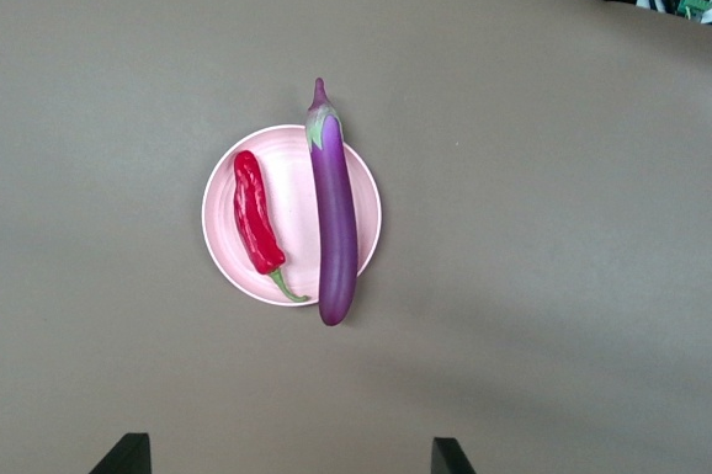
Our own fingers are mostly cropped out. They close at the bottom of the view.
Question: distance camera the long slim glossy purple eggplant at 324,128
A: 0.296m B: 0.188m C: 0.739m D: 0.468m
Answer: D

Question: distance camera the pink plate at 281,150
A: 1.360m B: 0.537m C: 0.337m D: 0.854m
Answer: B

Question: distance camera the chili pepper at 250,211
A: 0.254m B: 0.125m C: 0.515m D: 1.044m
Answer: C

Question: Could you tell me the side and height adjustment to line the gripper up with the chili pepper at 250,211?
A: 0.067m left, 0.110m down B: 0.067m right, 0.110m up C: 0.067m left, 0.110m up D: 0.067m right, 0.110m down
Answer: C

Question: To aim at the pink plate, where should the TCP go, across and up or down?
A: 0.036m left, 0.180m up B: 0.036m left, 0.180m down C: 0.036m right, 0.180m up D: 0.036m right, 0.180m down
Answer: A

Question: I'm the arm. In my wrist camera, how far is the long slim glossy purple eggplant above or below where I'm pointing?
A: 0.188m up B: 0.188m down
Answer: A

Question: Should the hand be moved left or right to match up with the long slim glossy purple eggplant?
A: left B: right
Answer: B

